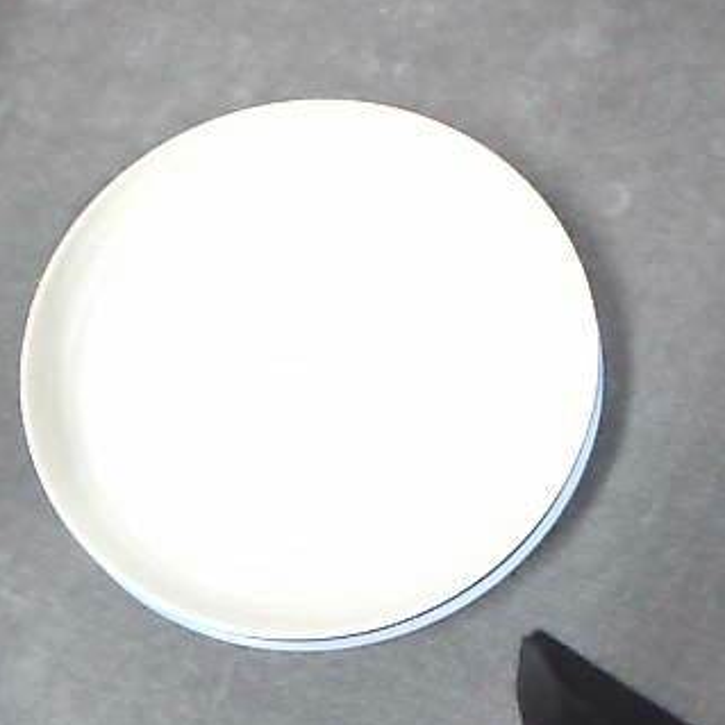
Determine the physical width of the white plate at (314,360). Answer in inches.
8.2 in
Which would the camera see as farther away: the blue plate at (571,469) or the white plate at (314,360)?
The white plate
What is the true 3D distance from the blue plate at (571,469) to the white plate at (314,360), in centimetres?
10.6 cm
